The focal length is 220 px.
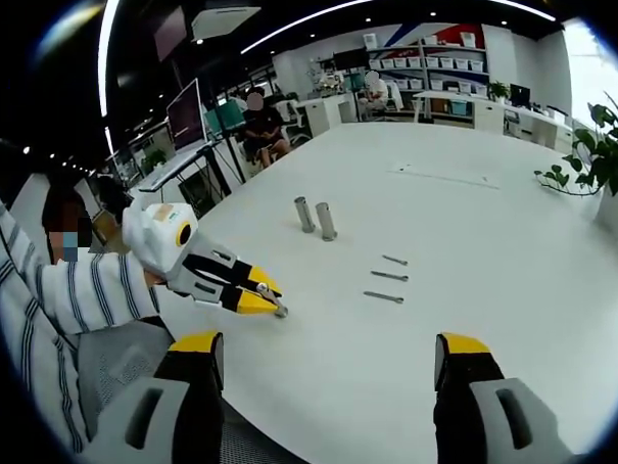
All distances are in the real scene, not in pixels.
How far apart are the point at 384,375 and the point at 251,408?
0.151 m

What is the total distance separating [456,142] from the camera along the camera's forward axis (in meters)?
0.596

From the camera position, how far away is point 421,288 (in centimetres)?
24.3

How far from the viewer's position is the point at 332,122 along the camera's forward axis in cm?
319.2

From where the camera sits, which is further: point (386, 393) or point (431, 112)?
point (431, 112)

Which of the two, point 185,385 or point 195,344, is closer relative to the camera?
point 185,385

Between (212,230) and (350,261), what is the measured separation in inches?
14.40

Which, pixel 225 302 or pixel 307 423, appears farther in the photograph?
pixel 225 302

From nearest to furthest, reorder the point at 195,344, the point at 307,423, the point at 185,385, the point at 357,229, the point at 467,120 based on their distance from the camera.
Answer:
the point at 185,385 → the point at 195,344 → the point at 307,423 → the point at 357,229 → the point at 467,120

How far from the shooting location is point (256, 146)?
2267 millimetres

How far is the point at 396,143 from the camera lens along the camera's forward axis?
0.670 metres

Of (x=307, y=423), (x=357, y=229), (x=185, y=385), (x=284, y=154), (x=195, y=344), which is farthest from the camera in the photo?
(x=284, y=154)

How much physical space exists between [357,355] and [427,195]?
0.340 m

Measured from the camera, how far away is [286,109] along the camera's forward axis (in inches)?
126.16

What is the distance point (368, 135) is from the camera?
0.816 metres

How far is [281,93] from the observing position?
483.8cm

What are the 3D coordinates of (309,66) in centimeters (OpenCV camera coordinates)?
(-4.9, -426.8, 441.1)

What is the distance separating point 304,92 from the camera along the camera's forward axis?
15.667ft

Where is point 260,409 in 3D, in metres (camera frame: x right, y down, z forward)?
(-0.055, 0.192, 0.174)

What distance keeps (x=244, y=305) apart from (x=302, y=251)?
0.157 m

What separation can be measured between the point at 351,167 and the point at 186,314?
535mm

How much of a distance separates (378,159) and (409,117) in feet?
13.910

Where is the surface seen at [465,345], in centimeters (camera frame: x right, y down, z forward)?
(7.9, 5.7, 7.8)
